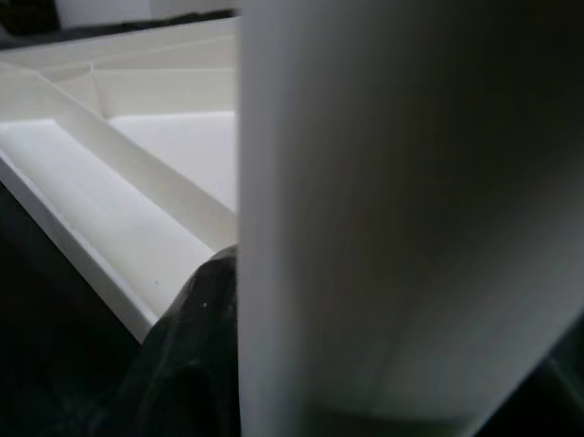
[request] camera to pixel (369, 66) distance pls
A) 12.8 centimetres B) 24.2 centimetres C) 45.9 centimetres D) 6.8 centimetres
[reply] D
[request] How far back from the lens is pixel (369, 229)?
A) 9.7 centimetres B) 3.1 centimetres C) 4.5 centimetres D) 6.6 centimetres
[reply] D
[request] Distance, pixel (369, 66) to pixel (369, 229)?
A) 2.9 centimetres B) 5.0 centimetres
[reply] A
